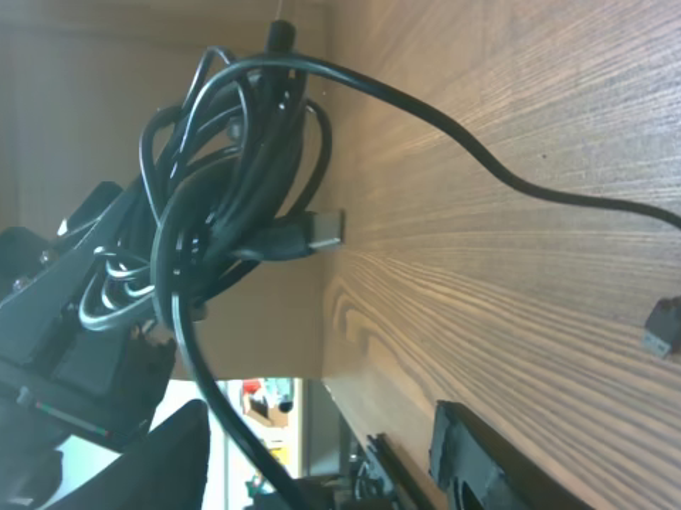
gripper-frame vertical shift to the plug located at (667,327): 4 centimeters down
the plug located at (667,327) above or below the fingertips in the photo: above
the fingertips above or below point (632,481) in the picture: above
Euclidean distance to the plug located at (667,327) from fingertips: 19 centimeters
